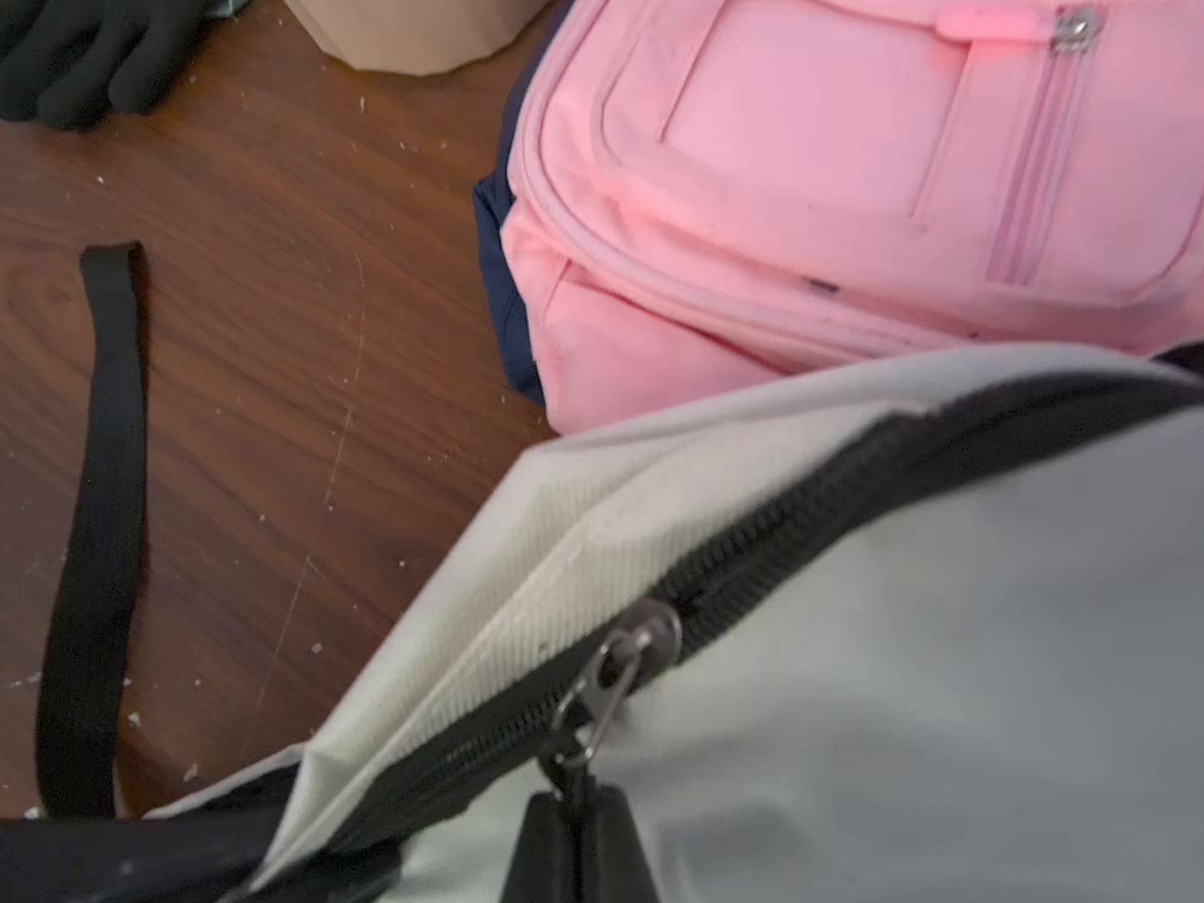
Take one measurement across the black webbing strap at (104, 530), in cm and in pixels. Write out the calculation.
Physical size ~ 3.5 cm
Edge pixels: (71, 527), (147, 535)
Size in the image = sqrt((147 - 71)**2 + (535 - 527)**2) = 76 px
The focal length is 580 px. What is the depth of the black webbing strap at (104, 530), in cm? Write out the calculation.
Distance = focal length * physical size / size in the image = 580 * 3.5 / 76 = 26.7 cm
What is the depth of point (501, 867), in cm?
14.3
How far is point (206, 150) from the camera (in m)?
0.318
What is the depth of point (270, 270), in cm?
28.8
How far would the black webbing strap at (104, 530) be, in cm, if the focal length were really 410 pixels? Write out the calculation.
Distance = focal length * physical size / size in the image = 410 * 3.5 / 76 = 18.9 cm
